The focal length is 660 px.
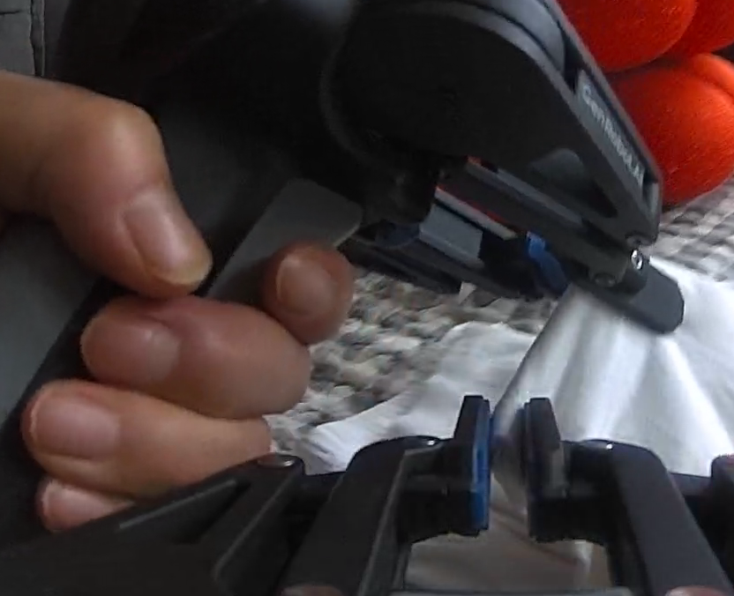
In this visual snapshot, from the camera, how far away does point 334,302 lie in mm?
132

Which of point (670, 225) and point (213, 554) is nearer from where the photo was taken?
point (213, 554)

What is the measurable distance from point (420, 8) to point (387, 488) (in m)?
0.072

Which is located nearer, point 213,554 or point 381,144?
point 213,554

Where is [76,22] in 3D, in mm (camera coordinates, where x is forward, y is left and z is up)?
(101, 54, 46)

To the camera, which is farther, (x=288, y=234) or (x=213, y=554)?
(x=288, y=234)

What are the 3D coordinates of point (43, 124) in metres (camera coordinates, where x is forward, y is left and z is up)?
(0.095, 0.053, 0.026)

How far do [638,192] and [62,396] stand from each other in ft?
0.391

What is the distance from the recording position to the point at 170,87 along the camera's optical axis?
11.2 cm

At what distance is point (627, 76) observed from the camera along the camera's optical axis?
1.463 ft

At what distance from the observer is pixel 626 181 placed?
12.6 cm

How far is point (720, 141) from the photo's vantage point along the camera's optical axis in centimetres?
41.7

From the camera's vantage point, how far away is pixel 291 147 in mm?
128

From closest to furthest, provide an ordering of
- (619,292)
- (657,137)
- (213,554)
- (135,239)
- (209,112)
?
1. (213,554)
2. (135,239)
3. (209,112)
4. (619,292)
5. (657,137)

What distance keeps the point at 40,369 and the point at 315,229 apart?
6.2 cm

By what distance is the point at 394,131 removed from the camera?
0.413 ft

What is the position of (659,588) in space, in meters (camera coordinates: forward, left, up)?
(0.055, -0.027, -0.029)

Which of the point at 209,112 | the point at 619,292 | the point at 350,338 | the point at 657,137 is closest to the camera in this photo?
the point at 209,112

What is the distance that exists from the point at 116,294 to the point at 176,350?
0.015 meters

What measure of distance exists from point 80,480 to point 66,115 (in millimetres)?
60

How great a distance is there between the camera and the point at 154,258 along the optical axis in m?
0.099

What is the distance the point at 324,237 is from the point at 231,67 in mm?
42

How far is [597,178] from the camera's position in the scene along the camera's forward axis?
4.92 inches
